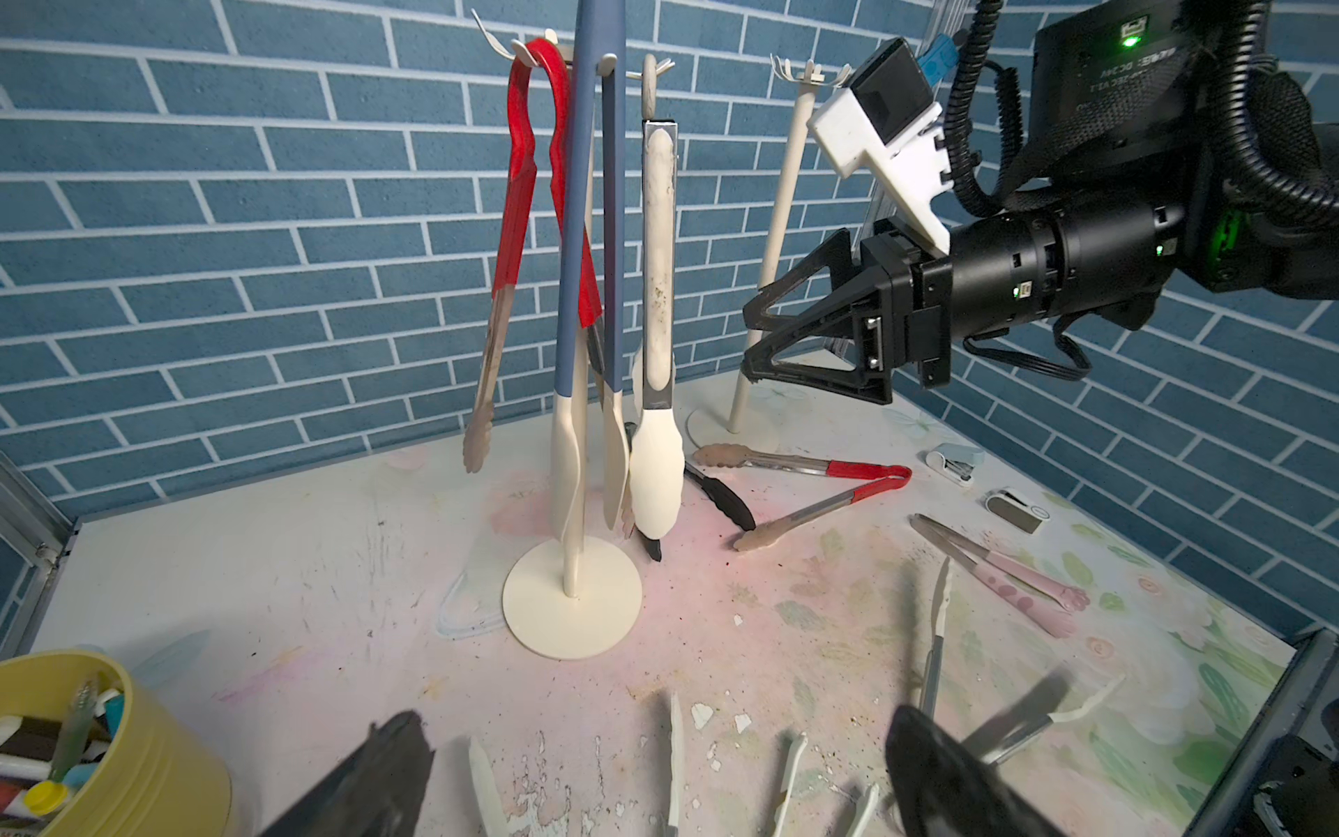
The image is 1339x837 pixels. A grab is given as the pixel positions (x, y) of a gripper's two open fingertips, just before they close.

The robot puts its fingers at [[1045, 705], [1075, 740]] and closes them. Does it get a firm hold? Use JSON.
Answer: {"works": true}

